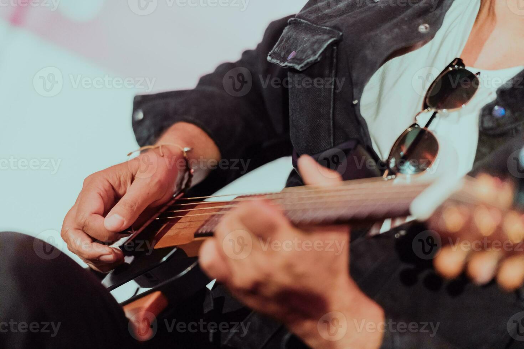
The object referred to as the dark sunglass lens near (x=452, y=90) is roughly 5.5 cm long.
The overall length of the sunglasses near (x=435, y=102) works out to 12.3 cm.
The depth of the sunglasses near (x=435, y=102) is 45.4 cm.
